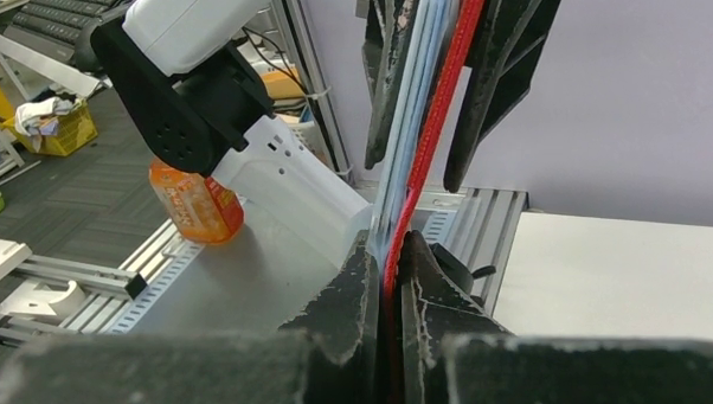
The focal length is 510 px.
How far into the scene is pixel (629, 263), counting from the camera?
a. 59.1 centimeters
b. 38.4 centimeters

a.

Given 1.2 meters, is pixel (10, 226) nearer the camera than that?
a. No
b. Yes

a.

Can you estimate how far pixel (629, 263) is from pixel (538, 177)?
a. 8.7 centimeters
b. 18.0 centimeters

b.

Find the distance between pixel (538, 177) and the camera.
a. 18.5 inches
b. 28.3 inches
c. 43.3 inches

b.

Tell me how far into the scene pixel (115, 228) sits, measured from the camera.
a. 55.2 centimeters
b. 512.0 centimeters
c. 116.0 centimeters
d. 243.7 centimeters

d.

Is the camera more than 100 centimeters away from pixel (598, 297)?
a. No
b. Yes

a.

